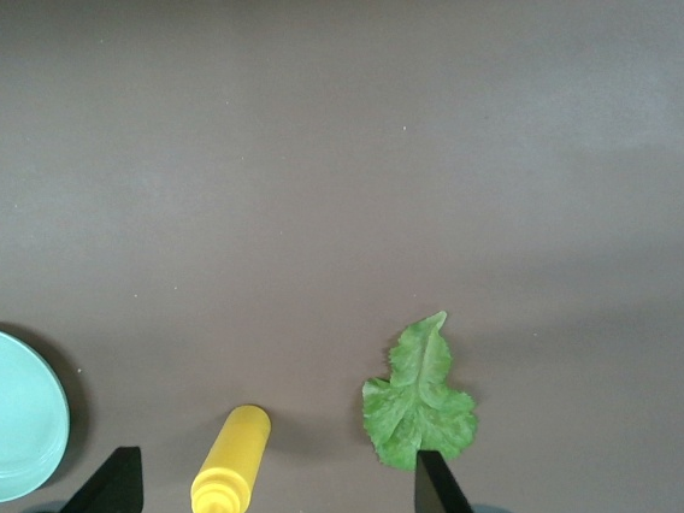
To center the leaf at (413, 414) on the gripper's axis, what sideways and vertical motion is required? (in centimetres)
11.6 centimetres to the right; 10.4 centimetres down

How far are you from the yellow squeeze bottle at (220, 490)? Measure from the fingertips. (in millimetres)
218 millimetres

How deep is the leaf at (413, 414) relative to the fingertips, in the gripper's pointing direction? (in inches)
12.0 inches

